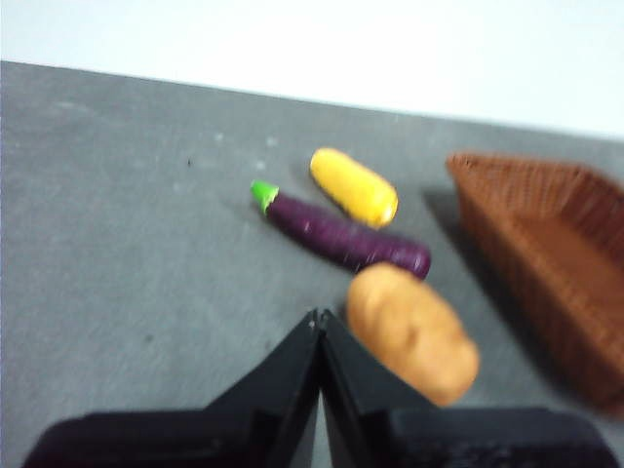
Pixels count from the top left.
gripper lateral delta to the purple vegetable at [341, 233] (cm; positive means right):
+1.8
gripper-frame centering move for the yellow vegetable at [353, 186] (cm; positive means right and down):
(+3.3, +3.6)
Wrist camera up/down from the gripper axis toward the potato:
down
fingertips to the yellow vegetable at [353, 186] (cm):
31.1
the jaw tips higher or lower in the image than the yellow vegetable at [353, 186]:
lower
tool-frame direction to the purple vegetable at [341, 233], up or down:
down
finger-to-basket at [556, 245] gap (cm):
40.6
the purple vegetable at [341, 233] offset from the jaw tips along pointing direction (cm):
22.2
